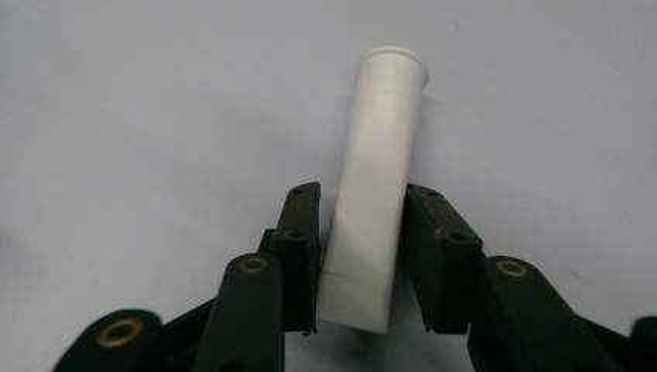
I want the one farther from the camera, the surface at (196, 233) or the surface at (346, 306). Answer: surface at (196, 233)
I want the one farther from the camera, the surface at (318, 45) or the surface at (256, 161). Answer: surface at (318, 45)
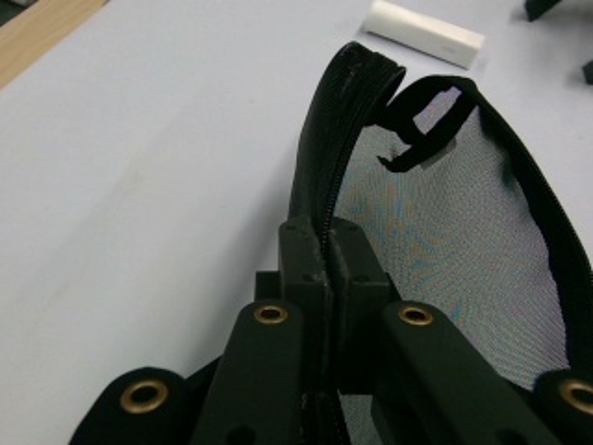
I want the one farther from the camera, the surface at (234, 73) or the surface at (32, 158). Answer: surface at (234, 73)
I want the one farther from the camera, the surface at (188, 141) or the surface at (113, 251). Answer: surface at (188, 141)
